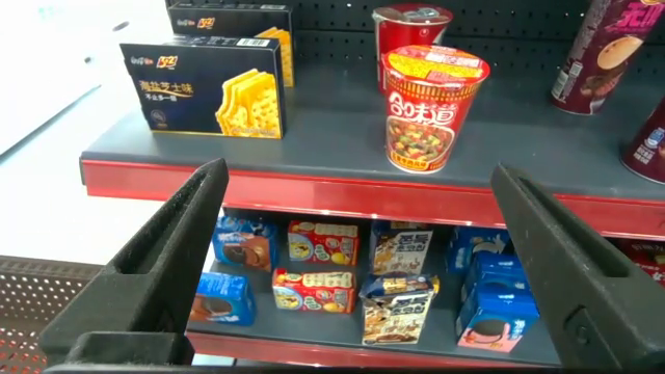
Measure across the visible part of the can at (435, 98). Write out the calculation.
Actual size ≈ 12.0 cm
Opposite edges: (435, 46), (435, 170)
Size in the image = 170 - 46 = 124 px
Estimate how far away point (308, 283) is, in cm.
59.9
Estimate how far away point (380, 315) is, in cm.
53.9
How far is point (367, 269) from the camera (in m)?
0.686
